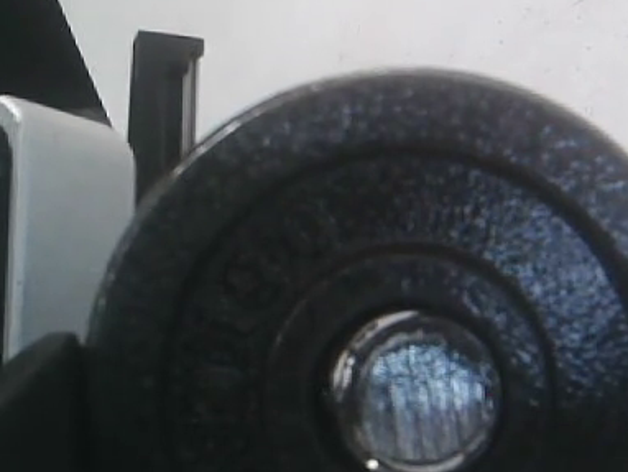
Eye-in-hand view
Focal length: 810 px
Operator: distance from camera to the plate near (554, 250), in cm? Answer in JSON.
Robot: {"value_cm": 9.6}
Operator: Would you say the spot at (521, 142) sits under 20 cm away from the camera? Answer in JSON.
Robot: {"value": true}
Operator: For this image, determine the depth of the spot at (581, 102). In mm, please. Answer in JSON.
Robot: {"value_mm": 307}
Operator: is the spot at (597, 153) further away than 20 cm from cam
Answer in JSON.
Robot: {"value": false}
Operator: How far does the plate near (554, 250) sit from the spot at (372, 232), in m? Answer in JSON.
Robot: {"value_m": 0.022}
